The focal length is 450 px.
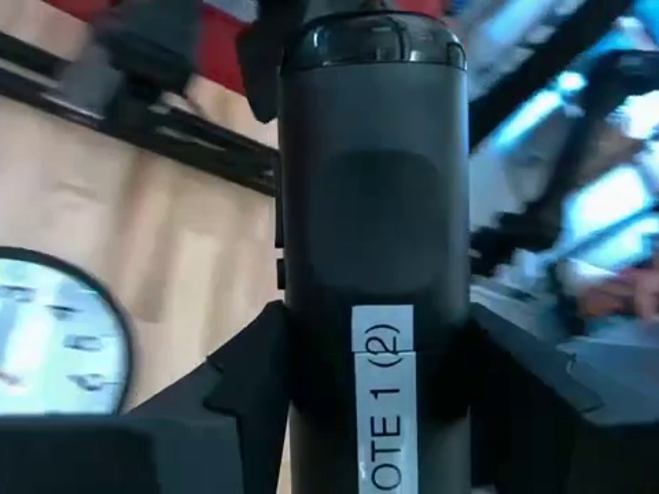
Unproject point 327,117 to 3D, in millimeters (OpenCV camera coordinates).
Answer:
(0, -25, 85)

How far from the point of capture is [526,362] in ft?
0.24

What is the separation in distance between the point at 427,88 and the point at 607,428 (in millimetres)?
62

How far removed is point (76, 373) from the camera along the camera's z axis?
13.95 inches

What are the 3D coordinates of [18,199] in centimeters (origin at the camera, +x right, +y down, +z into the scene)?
(-30.6, -4.6, 43.9)

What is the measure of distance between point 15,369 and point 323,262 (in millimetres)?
349

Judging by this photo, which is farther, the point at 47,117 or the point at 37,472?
the point at 47,117

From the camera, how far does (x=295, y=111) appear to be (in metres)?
0.09

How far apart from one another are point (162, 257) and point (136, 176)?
115 mm

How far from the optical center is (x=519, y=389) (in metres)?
0.07

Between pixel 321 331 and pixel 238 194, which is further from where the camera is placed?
pixel 238 194

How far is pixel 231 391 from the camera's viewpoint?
0.210ft

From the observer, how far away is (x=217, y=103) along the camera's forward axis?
2.049 feet

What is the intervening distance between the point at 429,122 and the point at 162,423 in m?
0.07

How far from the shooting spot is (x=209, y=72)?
61.5 centimetres

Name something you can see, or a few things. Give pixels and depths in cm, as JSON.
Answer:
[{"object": "white label", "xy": [386, 412], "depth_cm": 8.4}]

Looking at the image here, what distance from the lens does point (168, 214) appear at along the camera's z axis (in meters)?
0.54

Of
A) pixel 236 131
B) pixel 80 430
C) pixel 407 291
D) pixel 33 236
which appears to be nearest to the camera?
pixel 80 430
